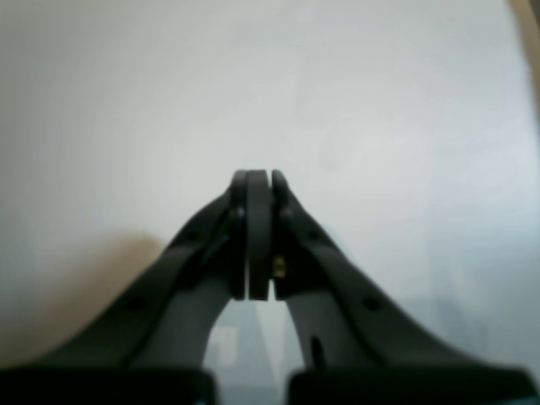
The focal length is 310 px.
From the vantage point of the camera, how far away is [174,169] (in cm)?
19.8

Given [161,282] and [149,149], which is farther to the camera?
[149,149]

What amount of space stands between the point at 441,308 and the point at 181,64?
0.22 meters

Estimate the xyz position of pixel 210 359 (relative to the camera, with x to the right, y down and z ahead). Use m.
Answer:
(-0.036, 0.094, 0.181)

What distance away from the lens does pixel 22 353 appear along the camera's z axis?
0.622 feet

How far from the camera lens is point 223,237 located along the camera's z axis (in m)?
0.09

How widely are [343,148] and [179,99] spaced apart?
0.11m

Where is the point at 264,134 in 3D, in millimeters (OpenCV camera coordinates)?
(-4, -43, 193)

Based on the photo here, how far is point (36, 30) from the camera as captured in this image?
22.0 centimetres

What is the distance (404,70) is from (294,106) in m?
0.07

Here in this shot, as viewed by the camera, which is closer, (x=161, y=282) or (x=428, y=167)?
(x=161, y=282)

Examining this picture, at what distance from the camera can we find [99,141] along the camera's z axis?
0.21 m

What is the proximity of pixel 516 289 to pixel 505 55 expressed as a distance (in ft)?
0.43

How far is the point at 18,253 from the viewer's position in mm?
197

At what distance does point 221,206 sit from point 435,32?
17.7cm

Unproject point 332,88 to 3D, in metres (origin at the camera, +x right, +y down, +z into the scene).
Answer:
(0.038, -0.070, 0.191)

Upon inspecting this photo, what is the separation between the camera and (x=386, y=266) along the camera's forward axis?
0.17 meters

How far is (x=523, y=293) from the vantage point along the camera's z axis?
164mm

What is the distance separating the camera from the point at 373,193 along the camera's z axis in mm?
180

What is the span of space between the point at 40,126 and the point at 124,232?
0.10 m

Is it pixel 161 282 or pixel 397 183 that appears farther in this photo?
pixel 397 183
